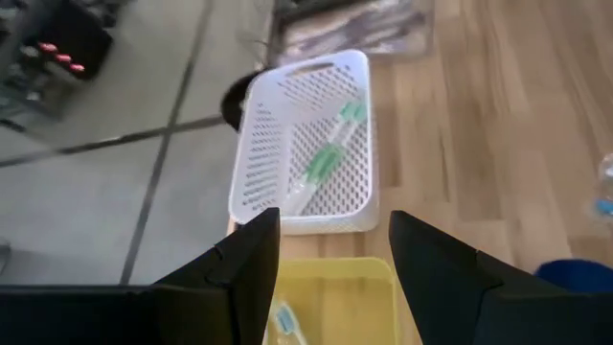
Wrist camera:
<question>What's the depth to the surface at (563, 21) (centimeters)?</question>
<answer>Approximately 35.0 cm.</answer>
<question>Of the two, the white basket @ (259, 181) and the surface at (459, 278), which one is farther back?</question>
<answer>The white basket @ (259, 181).</answer>
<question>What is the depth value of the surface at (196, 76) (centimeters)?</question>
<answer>Approximately 217.8 cm.</answer>
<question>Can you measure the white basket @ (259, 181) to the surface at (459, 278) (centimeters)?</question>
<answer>Approximately 31.3 cm.</answer>
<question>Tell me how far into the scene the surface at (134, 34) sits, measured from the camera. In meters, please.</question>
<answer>Approximately 2.900 m.</answer>
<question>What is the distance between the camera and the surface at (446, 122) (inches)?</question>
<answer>Approximately 14.0 in.</answer>
